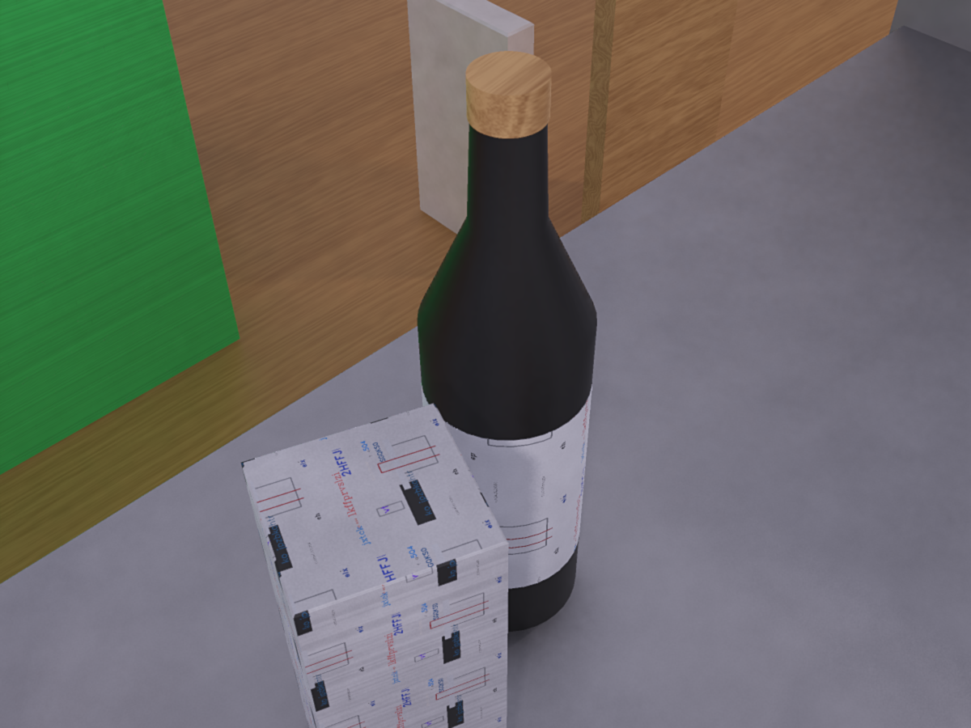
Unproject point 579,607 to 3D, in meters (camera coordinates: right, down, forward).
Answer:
(0.050, 0.128, 0.579)

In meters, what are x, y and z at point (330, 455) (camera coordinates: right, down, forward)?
(-0.056, 0.033, 0.396)

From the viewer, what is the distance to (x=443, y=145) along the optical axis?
2050 millimetres

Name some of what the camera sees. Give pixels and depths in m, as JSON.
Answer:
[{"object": "bottle", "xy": [515, 338], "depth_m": 0.431}]

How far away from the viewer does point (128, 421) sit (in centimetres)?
182.8

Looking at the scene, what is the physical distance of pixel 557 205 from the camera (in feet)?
7.340

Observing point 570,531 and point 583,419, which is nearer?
point 583,419

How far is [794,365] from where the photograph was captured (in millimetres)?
705

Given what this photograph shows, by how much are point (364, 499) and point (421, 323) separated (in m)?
0.100

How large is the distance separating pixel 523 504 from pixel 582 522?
0.131 m

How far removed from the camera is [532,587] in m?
0.544

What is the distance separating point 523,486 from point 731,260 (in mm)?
358

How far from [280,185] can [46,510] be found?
88.1 cm

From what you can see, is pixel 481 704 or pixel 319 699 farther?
pixel 481 704

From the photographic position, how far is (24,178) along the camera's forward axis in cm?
150.4

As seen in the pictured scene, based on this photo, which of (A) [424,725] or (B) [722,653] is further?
(B) [722,653]

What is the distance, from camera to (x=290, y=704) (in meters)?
0.541

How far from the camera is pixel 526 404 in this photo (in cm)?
44.8
